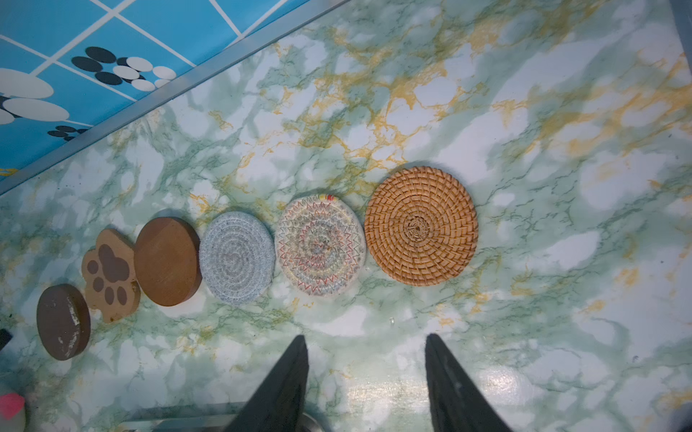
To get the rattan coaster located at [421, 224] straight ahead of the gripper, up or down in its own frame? In the tool frame, the vertical direction toward the rattan coaster located at [421, 224] is down.
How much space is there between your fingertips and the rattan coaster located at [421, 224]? The rattan coaster located at [421, 224] is 0.150 meters away.
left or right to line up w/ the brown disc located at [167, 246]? It's left for the brown disc located at [167, 246].
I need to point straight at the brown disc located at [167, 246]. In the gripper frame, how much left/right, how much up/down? The sideways and vertical offset from the gripper's axis to the brown disc located at [167, 246] is 0.243 meters to the left and 0.084 meters down.
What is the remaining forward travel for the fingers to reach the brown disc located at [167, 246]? About 0.187 meters.
